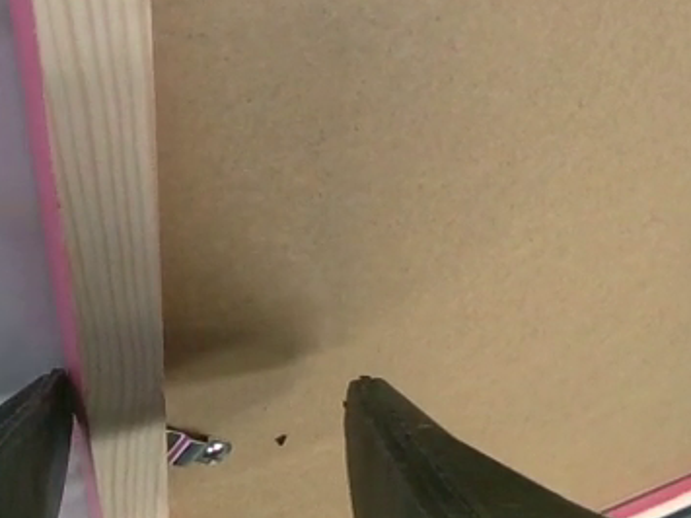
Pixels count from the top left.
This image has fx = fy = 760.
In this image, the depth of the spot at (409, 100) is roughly 140 millimetres.
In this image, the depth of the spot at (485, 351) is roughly 202 millimetres.
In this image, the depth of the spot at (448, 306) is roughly 183 millimetres.
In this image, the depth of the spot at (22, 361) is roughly 140 millimetres.
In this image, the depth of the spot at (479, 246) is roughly 175 millimetres.
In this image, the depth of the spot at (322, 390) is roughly 178 millimetres.
